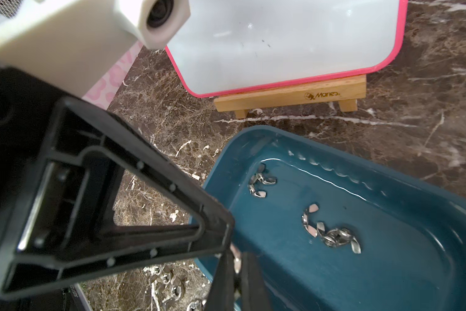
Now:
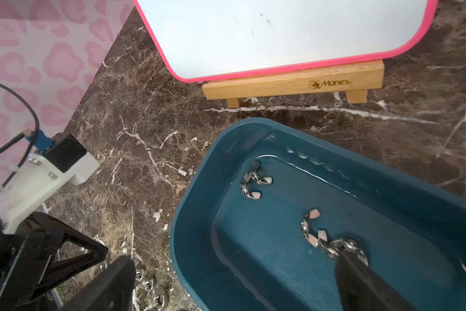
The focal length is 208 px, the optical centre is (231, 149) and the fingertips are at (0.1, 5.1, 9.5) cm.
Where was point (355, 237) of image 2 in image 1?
[349, 226]
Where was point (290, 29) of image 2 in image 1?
[288, 51]
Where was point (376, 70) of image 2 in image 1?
[360, 83]
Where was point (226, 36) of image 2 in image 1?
[234, 58]
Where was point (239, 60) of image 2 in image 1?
[246, 77]
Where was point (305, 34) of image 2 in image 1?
[300, 54]
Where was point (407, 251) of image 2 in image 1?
[394, 236]
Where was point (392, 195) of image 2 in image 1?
[380, 189]
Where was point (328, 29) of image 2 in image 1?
[318, 50]
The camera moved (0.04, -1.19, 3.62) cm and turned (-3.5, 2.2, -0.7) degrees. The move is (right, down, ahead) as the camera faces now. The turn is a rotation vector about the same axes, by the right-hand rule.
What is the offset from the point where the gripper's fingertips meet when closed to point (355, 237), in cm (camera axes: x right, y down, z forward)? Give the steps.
In image 1: (349, 226)
Lens distortion: small
With the camera's turn undone = (349, 226) rotated by (3.5, -2.2, 0.7) degrees = (336, 212)
Disparity in y = 212 - 237 = -25 px
Pixels from centre = 212 - 149 = 63 px
Depth = (focal length · move down - pixels from centre · move ahead) / disparity = (208 · (-1.19) - 63 · 3.62) / (-25) = (-247.52 - 228.06) / (-25) = -475.58 / (-25) = 19.0 cm
Right of the camera ≈ 11.4 cm
Down from the camera ≈ 7.5 cm
From the fingertips = (right, down, depth) - fingertips = (11.4, 7.5, 19.0) - (0.1, 5.1, 9.5) = (11.3, 2.4, 9.5) cm
Between the fingers? no
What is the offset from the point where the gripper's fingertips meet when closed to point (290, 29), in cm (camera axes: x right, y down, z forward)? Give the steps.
In image 1: (288, 51)
Lens distortion: small
With the camera's turn undone = (288, 51) rotated by (3.5, -2.2, 0.7) degrees = (282, 37)
Disparity in x = 282 - 290 = -8 px, too small to triangulate
Estimated depth ≈ 19.9 cm
Right of the camera ≈ 5.7 cm
Down from the camera ≈ -10.7 cm
From the fingertips = (right, down, depth) - fingertips = (5.7, -10.7, 19.9) - (0.1, 5.1, 9.5) = (5.6, -15.8, 10.4) cm
Between the fingers? no
